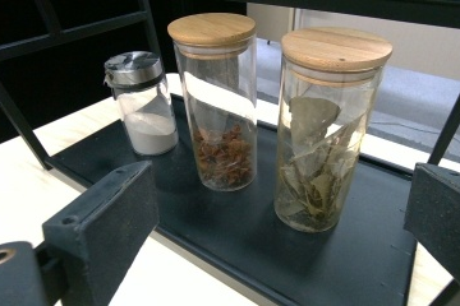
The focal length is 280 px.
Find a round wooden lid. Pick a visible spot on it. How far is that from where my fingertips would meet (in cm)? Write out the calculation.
Where the fingertips would meet: at (275, 169), depth: about 11.2 cm
Round wooden lid: at (325, 49), depth: about 16.2 cm
Ahead = object depth - fingertip depth = 16.2 - 11.2 = 5.0 cm
Right of the fingertips: about 3.3 cm
Down from the fingertips: about -6.8 cm
Total distance = sqrt(ahead^2 + right^2 + down^2) = sqrt(5.0^2 + 3.3^2 + (-6.8)^2) = 9.1 cm
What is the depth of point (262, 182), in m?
0.300
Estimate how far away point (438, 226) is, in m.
0.081
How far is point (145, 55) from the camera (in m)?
0.299
